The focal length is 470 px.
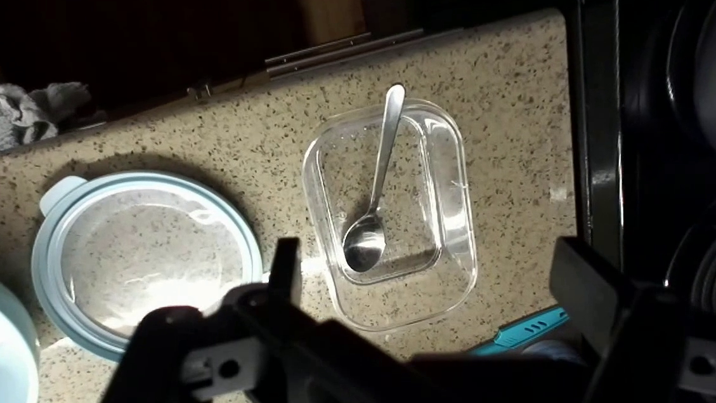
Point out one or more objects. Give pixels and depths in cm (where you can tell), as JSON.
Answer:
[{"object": "table", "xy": [517, 165], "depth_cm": 44.6}, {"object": "clear rectangular container", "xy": [454, 221]}, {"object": "teal utensil", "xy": [533, 328], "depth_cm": 52.8}, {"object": "blue plate", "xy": [143, 247], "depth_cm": 39.8}]

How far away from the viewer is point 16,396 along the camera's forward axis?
36.2 cm

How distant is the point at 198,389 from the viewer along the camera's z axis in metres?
0.106

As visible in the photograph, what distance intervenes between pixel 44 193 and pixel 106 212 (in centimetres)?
5.1

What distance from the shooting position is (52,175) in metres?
0.372

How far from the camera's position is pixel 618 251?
493 millimetres

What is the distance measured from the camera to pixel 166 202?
389 mm

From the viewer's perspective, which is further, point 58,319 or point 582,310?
point 58,319

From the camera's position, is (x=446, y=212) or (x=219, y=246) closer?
(x=219, y=246)

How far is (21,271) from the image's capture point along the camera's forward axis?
0.393 metres

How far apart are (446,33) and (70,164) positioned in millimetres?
334

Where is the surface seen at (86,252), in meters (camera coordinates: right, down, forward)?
(-0.232, 0.043, 0.390)

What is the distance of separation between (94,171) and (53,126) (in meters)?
0.097

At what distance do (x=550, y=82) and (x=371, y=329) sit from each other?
11.53 inches

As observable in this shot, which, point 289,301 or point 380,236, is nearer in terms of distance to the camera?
point 289,301

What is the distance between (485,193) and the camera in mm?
450

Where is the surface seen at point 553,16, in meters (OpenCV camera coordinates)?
(0.168, -0.158, 0.408)

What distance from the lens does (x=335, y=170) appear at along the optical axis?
412 mm
